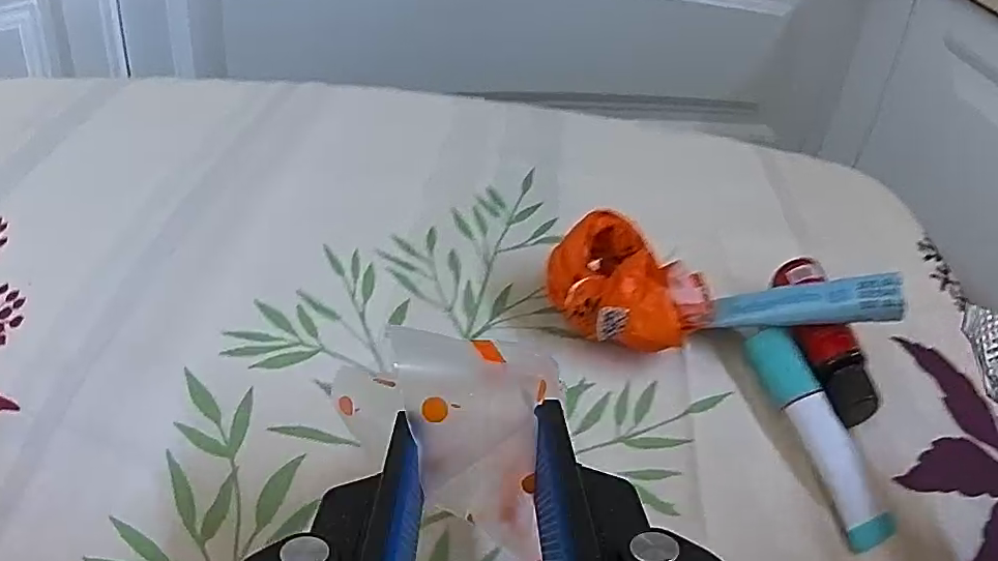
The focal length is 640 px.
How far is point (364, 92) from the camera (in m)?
0.36
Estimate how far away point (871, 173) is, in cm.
65.6
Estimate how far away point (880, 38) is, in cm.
60.3
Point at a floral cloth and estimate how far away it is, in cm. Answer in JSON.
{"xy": [33, 351], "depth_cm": 19.3}
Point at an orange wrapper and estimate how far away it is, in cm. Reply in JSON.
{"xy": [609, 285], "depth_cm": 20.8}
